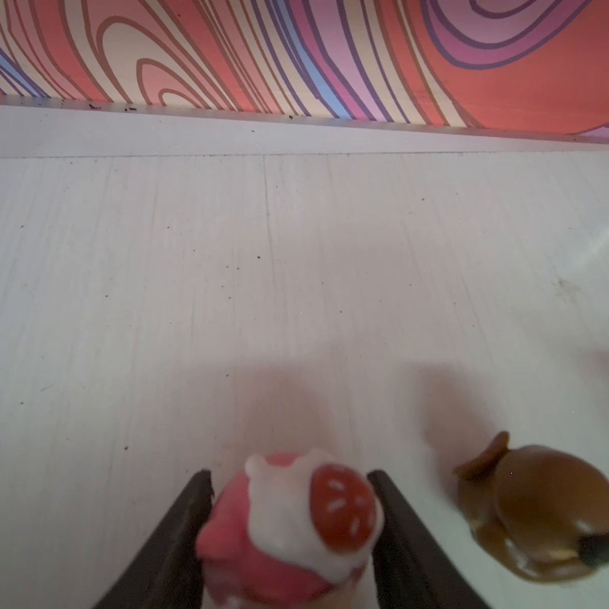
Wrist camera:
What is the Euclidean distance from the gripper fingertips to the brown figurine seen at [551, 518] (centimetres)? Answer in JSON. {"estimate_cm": 6.5}
